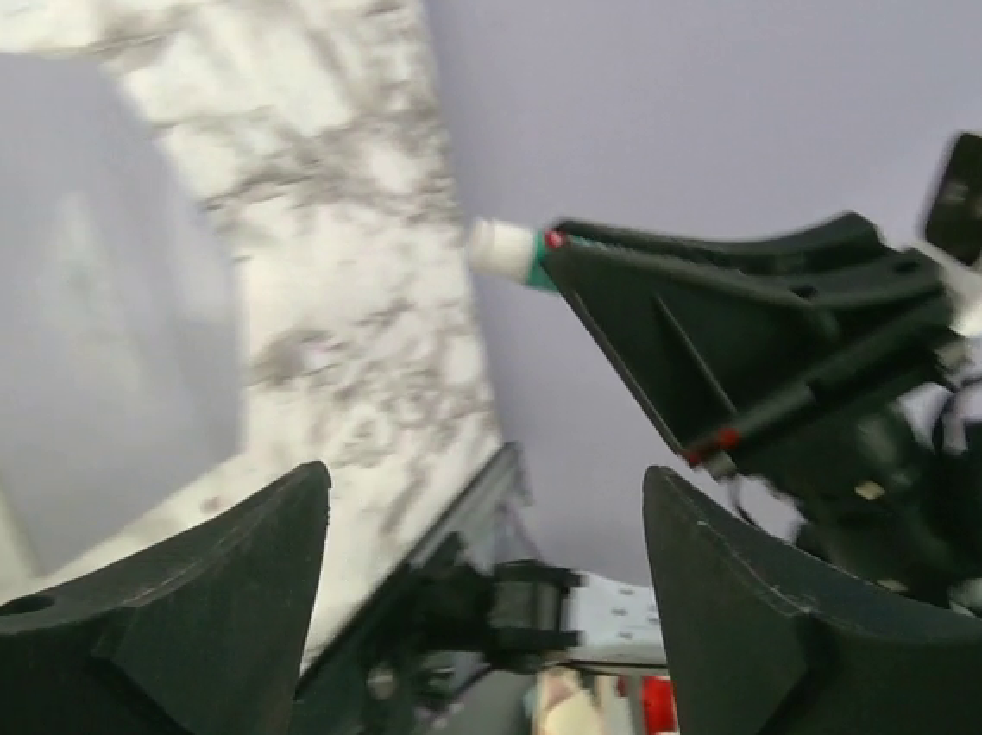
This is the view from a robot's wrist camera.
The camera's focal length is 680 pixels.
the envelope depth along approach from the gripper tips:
16 centimeters
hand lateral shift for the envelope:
left 20 centimeters
